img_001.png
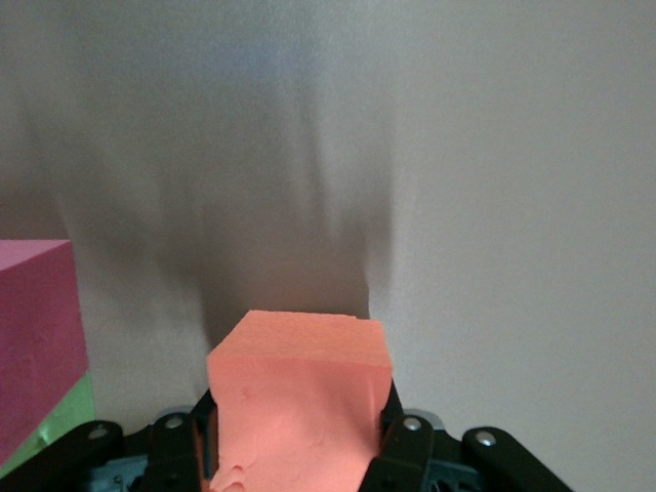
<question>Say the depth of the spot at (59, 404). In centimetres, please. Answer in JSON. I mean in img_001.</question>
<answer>{"estimate_cm": 16.0}</answer>
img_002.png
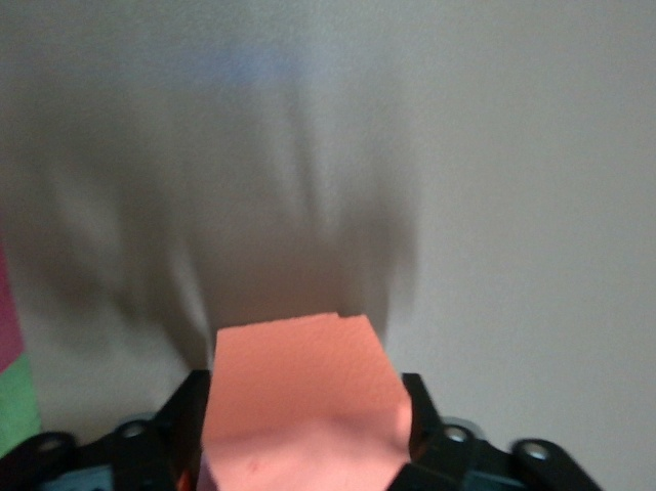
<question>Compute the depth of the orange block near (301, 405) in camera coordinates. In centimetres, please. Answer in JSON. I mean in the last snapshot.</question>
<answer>{"estimate_cm": 11.4}</answer>
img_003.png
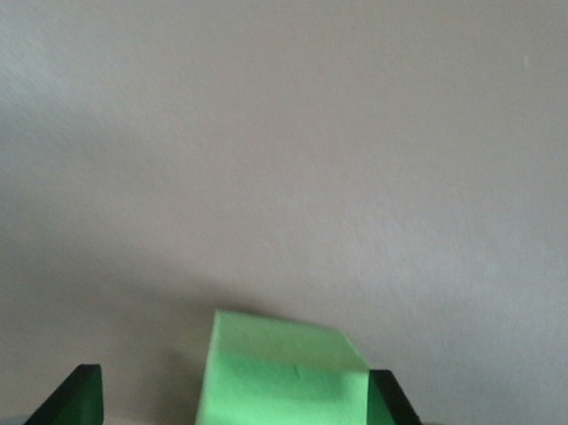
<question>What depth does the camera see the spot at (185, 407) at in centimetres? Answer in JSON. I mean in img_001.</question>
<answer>{"estimate_cm": 18.5}</answer>
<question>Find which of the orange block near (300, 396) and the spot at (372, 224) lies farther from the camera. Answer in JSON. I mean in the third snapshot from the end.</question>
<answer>{"estimate": "spot at (372, 224)"}</answer>
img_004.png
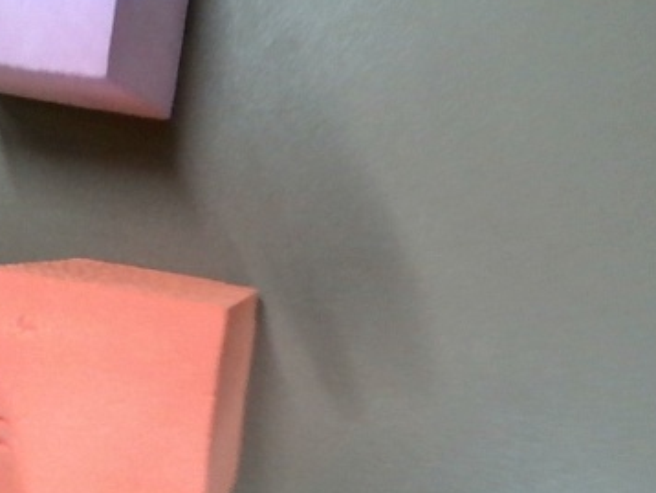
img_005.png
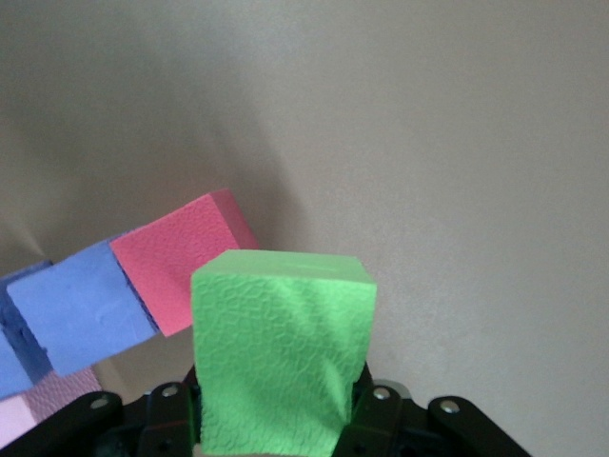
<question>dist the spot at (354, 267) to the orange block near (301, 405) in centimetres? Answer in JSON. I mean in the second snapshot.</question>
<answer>{"estimate_cm": 6.1}</answer>
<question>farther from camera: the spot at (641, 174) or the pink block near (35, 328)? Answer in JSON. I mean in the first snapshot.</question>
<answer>{"estimate": "spot at (641, 174)"}</answer>
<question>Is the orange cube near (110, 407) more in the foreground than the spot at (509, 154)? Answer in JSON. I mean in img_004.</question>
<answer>{"estimate": true}</answer>
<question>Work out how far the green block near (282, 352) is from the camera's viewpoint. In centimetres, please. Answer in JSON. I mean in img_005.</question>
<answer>{"estimate_cm": 11.7}</answer>
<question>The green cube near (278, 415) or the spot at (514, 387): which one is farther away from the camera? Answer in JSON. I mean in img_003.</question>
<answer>{"estimate": "spot at (514, 387)"}</answer>
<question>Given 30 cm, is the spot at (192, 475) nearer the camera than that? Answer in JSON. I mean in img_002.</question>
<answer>{"estimate": true}</answer>
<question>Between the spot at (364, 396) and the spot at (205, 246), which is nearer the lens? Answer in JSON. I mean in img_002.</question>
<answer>{"estimate": "spot at (364, 396)"}</answer>
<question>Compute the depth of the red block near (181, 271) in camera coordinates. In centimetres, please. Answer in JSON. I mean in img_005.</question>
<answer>{"estimate_cm": 19.3}</answer>
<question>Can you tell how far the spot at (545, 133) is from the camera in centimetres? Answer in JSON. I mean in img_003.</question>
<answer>{"estimate_cm": 23.1}</answer>
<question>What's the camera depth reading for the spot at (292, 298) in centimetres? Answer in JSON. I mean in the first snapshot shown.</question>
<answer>{"estimate_cm": 17.8}</answer>
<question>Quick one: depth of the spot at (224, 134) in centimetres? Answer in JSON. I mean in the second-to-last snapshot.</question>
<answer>{"estimate_cm": 21.9}</answer>
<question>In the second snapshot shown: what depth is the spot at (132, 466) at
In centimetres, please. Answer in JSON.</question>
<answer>{"estimate_cm": 8.8}</answer>
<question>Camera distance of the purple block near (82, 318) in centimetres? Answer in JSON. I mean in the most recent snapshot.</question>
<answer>{"estimate_cm": 19.5}</answer>
